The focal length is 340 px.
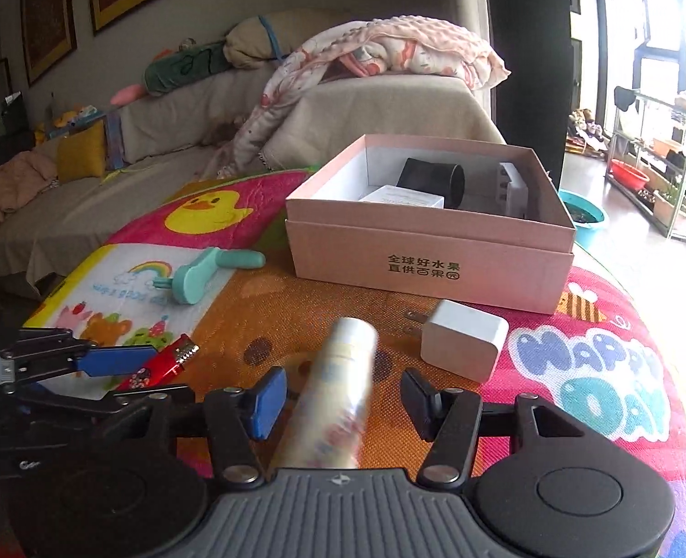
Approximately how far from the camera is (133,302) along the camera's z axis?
0.260 m

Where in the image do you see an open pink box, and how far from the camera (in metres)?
(427, 269), 0.221 metres

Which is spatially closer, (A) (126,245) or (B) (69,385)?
(B) (69,385)

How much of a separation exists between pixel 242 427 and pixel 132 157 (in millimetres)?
1575

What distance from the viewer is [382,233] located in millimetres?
217

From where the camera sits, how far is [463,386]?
0.569 feet

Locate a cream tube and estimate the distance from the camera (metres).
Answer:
(336, 387), 0.127 metres

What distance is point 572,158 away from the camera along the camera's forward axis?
2249 millimetres

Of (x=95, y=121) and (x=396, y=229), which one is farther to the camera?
(x=95, y=121)

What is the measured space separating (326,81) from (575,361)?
0.493 metres

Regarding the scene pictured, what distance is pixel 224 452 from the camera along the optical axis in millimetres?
61

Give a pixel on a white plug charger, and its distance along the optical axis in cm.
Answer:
[466,342], 16.4 cm

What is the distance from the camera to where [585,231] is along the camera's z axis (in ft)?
3.462

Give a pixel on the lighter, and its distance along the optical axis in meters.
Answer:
(161, 369), 0.182 meters

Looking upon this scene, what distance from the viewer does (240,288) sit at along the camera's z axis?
26.5 centimetres

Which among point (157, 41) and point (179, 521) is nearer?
point (179, 521)

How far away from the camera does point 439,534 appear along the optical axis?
0.039m

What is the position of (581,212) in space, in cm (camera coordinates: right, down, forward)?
(106.5, -30.9, 122.7)

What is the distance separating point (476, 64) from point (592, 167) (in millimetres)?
2487

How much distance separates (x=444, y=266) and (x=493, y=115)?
819 mm

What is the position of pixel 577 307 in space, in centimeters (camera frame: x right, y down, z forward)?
(17.5, 1.9, 20.9)
